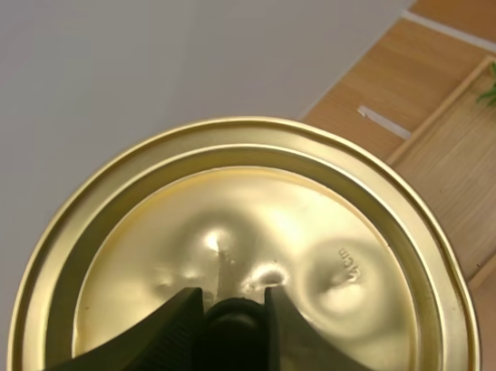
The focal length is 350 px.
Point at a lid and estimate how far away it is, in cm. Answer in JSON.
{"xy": [230, 207], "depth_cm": 14.4}
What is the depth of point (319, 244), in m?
0.14
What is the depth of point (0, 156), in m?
0.27
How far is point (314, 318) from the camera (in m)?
0.14
